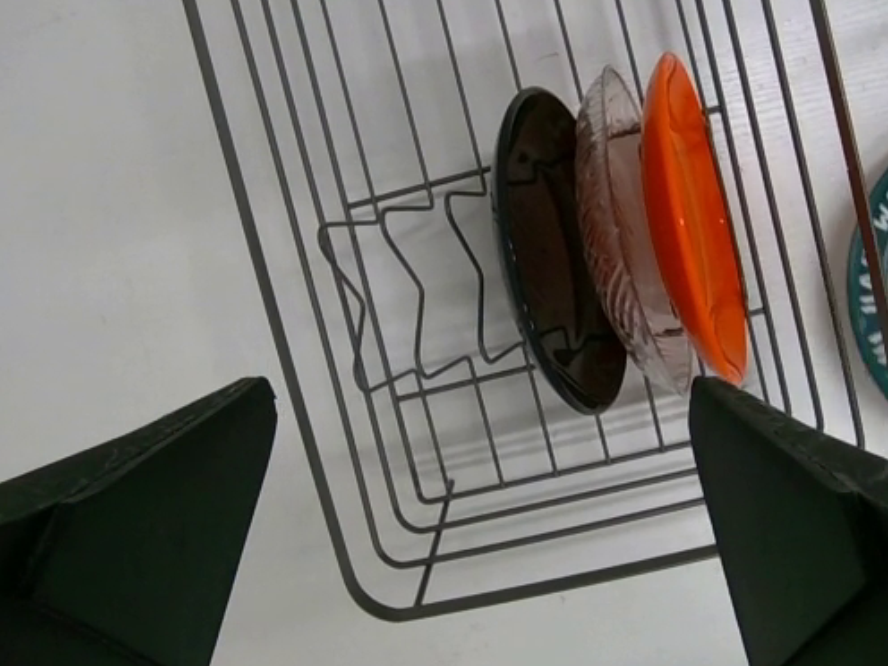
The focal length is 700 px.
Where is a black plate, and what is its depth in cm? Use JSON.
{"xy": [554, 253], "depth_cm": 29.0}
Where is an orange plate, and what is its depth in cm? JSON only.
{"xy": [695, 217], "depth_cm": 26.8}
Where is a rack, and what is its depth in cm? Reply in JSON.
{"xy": [303, 358], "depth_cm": 41.0}
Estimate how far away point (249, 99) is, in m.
0.399
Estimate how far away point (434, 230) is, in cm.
39.9
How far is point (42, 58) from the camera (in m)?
0.404
